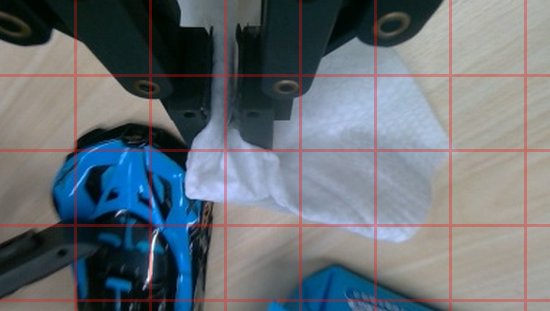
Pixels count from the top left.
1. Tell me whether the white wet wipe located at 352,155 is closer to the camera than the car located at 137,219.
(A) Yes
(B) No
A
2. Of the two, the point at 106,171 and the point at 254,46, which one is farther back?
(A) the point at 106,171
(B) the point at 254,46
A
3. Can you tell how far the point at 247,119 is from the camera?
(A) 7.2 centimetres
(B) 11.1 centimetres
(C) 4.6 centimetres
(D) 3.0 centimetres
A
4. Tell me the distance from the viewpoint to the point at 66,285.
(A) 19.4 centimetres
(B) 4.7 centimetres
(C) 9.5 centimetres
A
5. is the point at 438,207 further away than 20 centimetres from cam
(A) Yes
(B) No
B
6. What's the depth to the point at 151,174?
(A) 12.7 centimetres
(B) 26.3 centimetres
A
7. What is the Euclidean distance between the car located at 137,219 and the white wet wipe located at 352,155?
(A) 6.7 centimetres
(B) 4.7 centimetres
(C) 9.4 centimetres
C
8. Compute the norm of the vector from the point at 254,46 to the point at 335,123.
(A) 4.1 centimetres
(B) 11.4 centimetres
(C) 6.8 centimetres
A
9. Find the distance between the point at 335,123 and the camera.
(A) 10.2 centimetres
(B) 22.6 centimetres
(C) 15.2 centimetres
A
